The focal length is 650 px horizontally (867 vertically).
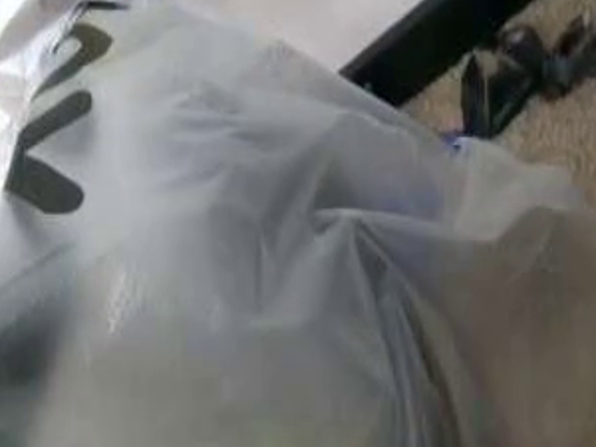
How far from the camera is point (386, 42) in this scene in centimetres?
47.1

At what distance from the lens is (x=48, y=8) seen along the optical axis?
1.156ft

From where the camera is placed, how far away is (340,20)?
18.27 inches

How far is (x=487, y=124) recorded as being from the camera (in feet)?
1.482

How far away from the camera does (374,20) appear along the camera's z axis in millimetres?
466

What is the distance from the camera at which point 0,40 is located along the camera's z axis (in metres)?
0.348

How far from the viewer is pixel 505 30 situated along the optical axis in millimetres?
463
